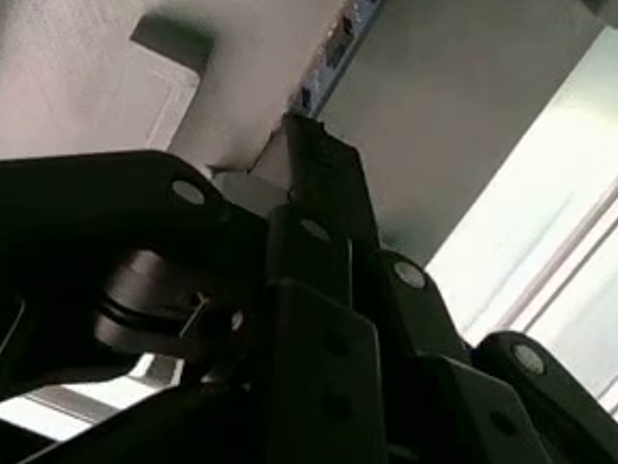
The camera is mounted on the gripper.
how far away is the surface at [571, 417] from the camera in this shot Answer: 11.8 centimeters
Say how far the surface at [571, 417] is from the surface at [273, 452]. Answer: 5.7 centimeters
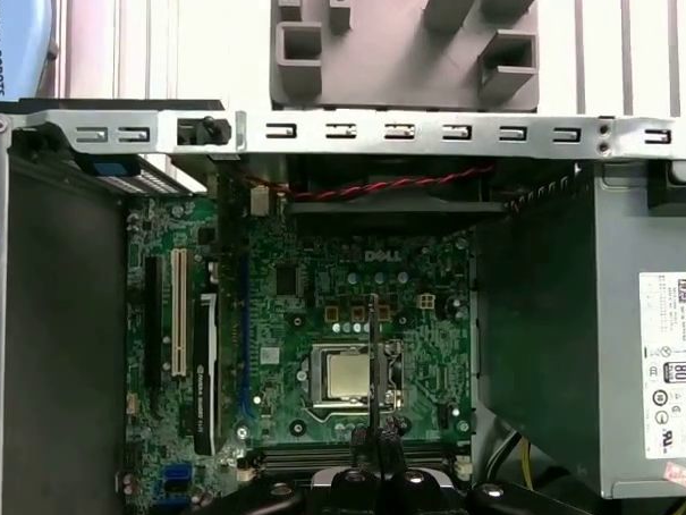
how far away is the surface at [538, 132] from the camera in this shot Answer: 17.3 centimeters
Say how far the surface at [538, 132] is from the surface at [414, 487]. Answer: 13.6 centimeters
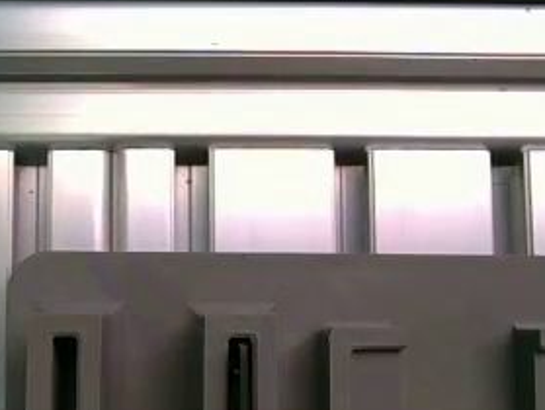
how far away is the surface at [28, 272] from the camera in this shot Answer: 17.5 centimeters
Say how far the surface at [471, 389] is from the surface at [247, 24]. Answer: 10.3 centimeters
